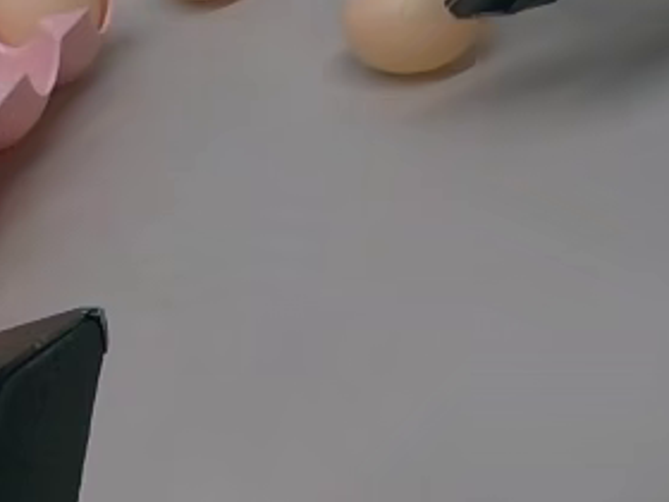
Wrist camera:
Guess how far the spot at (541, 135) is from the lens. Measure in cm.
28.8 cm
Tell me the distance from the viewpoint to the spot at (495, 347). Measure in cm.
22.2 cm
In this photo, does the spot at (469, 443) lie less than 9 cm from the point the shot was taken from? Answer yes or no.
No
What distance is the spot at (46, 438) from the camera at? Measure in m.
0.083 m
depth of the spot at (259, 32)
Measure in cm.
34.5 cm
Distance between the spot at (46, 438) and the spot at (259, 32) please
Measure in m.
0.279 m
